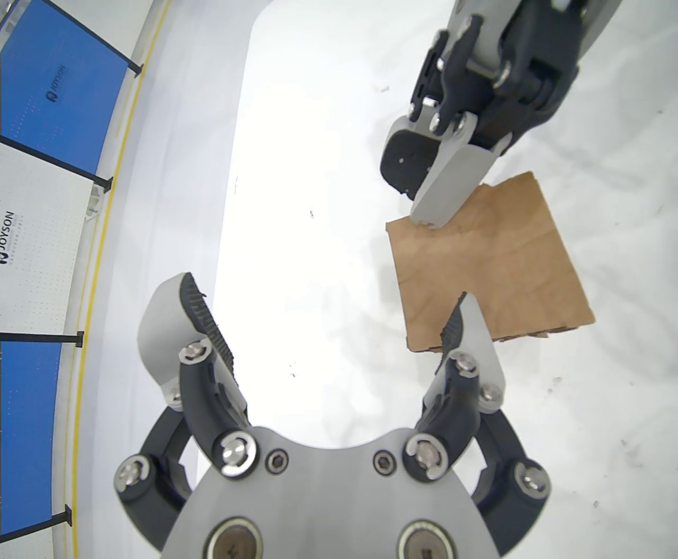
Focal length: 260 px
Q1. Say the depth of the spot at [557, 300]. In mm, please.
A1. 103 mm

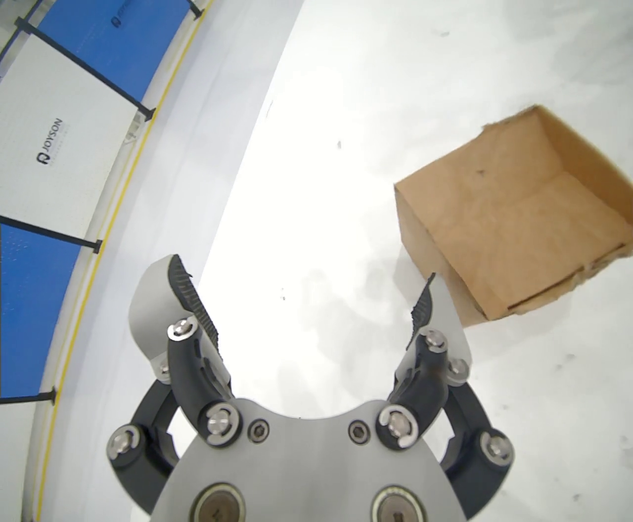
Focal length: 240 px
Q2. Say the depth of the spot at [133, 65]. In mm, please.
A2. 2080 mm

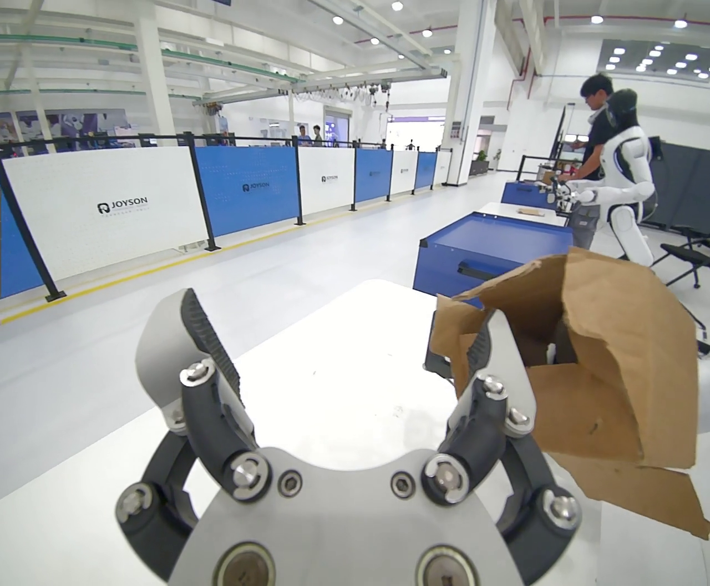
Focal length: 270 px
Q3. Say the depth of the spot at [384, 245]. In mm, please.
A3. 3219 mm

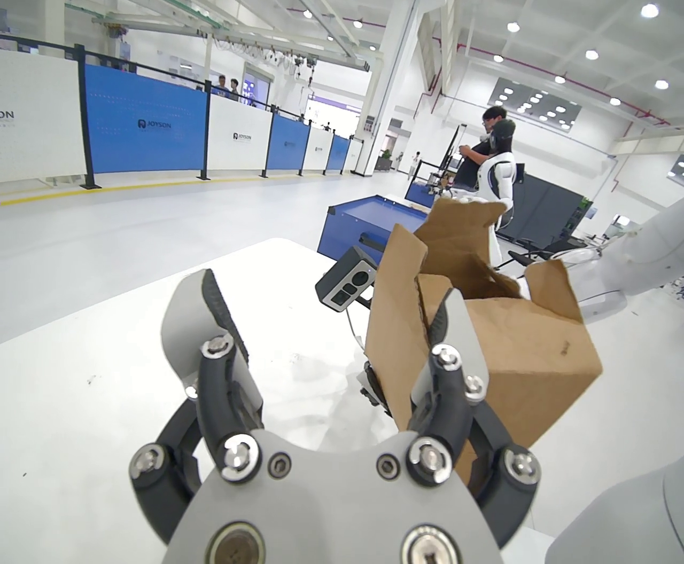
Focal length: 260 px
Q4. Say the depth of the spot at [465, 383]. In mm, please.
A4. 81 mm

